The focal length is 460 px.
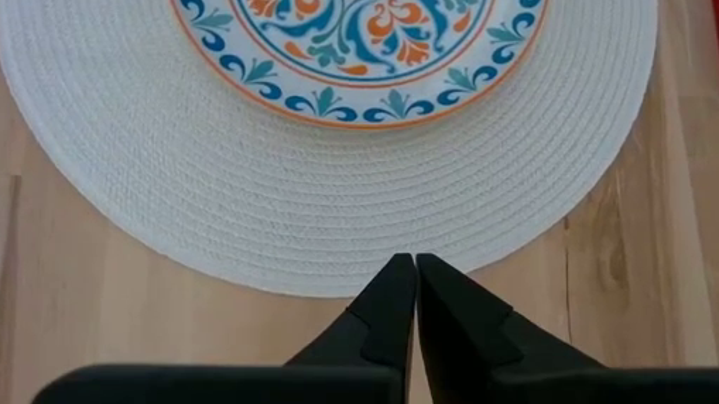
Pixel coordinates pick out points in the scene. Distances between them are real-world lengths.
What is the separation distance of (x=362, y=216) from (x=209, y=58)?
0.352 feet

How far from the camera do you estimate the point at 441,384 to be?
8.3 cm

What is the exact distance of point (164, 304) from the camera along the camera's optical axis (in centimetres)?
21.9

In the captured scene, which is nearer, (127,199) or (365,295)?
(365,295)

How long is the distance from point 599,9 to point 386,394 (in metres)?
0.290

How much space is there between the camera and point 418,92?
23.1 centimetres

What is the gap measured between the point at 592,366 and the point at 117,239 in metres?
0.221

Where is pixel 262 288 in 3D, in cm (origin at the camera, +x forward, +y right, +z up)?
(22.2, -4.7, -4.2)

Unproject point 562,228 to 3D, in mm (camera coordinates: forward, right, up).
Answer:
(235, 106, -14)

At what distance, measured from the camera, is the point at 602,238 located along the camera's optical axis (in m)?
0.235

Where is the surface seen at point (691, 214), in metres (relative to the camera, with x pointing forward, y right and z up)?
(0.240, 0.180, -0.007)

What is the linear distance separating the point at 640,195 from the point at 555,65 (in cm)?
8.4

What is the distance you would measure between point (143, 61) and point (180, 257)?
0.342 ft

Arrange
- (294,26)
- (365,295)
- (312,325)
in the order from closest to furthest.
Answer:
(365,295) → (312,325) → (294,26)

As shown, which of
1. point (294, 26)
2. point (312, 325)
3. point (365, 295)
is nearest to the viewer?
point (365, 295)

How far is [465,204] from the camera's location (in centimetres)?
23.2

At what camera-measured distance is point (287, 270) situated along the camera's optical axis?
223 millimetres

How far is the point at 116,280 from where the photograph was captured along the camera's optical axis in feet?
0.723

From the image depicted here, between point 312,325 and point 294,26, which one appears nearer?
point 312,325

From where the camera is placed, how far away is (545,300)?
0.228 m

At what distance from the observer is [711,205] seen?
0.241m

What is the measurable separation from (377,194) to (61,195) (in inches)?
6.09

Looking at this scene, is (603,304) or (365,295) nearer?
(365,295)
